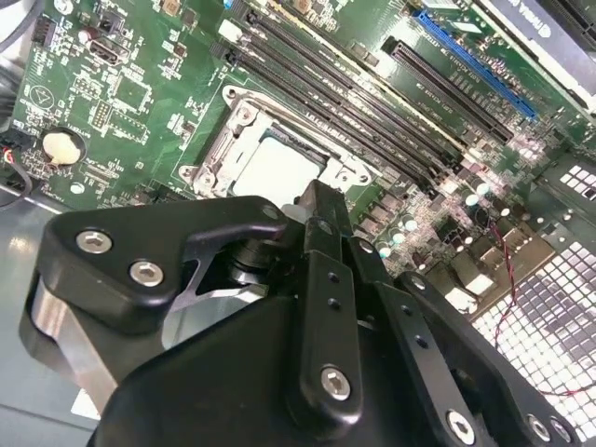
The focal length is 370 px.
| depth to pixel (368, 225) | 9.8 in |
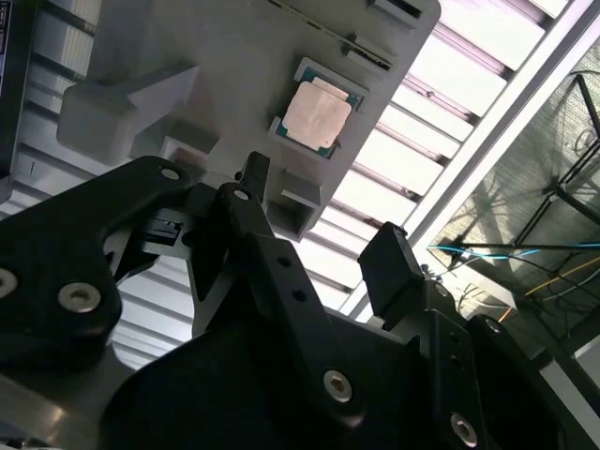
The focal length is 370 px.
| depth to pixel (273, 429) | 2.4 in |
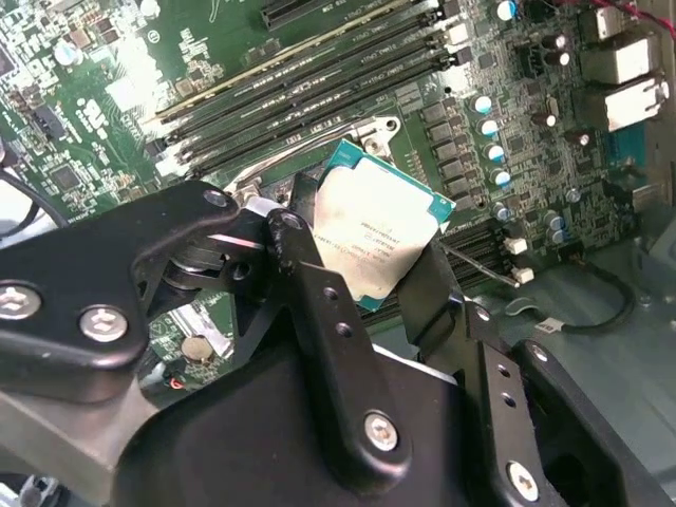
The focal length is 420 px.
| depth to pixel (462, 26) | 7.2 in |
